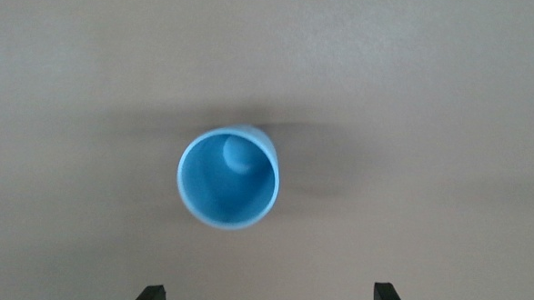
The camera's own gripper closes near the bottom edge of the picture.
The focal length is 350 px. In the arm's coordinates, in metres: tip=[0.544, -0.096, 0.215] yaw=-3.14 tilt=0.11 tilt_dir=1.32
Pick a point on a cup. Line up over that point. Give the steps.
Cup: at (226, 176)
Where the gripper would land: (286, 173)
Error right in the picture ≈ -0.060 m
Error up in the picture ≈ 0.000 m
Picture right, in the arm's axes = (cos(yaw), sin(yaw)) = (cos(-3.14), sin(-3.14)) = (-1.000, -0.002)
Picture up, in the arm's axes = (-sin(yaw), cos(yaw)) = (0.002, -1.000)
Move = error right * picture right + error up * picture up = -0.060 * (-1.000, -0.002) + 0.000 * (0.002, -1.000) = (0.060, 0.000) m
Goal = tip + move = (0.544, -0.096) + (0.060, 0.000) = (0.604, -0.096) m
Distance to move = sqrt(0.060^2 + 0.000^2) = 0.060 m
Lined up before moving (within 0.02 m)? 0.060 >= 0.02, so no
